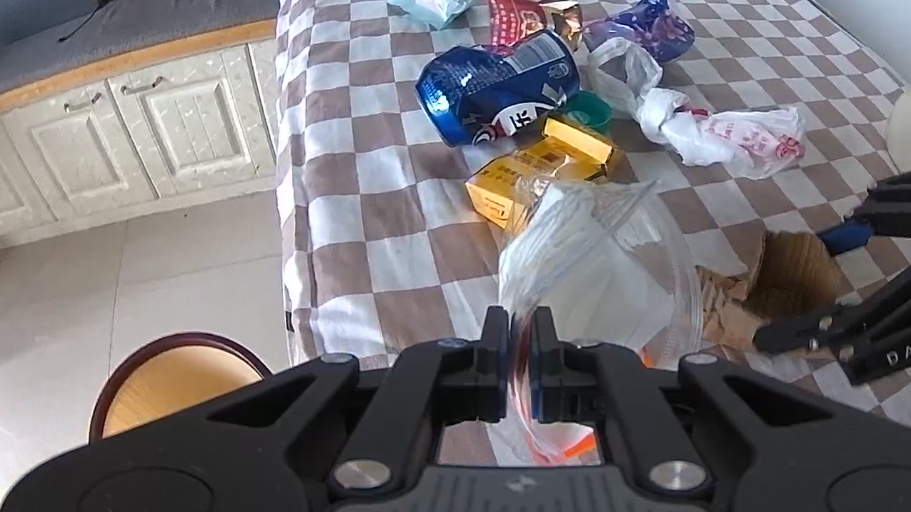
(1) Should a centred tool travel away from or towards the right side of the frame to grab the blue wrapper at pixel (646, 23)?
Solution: towards
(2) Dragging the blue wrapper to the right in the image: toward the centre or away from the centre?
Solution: away from the centre
